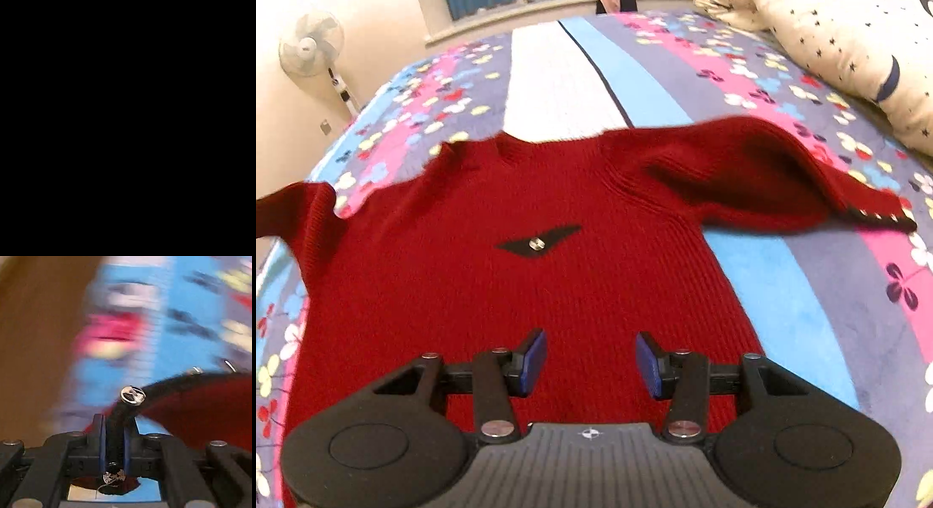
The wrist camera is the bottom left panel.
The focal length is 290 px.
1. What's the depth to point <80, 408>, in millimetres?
371
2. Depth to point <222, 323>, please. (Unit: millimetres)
463
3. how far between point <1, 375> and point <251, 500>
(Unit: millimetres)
1055
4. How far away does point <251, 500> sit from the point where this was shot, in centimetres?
6.4
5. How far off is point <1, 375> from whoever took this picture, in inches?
39.4
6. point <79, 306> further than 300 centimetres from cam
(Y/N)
N
